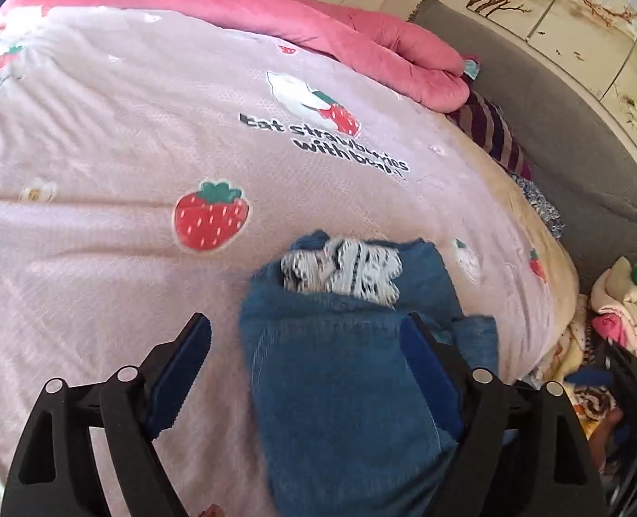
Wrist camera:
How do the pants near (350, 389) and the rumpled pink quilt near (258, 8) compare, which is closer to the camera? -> pants
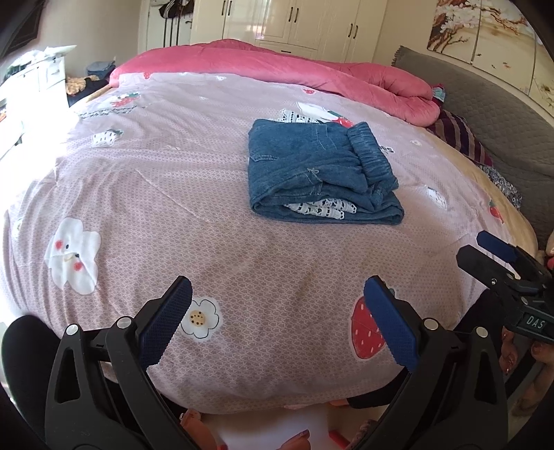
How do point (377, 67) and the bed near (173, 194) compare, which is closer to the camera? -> bed near (173, 194)
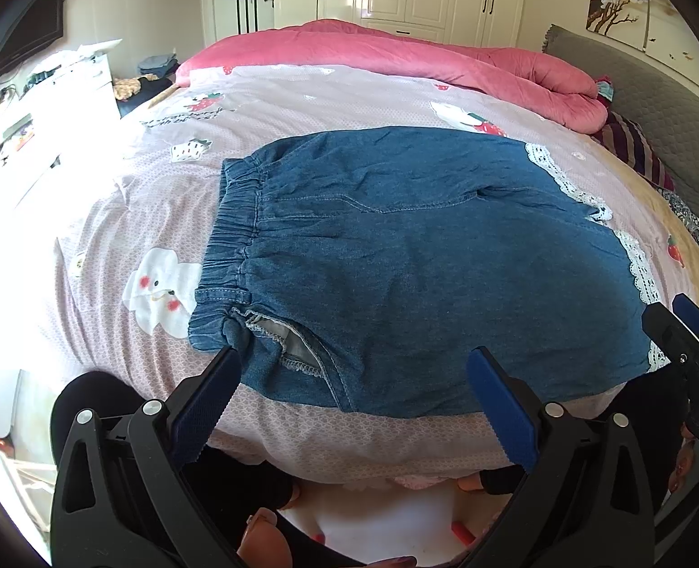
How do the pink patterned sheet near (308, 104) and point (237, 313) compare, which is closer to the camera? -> point (237, 313)
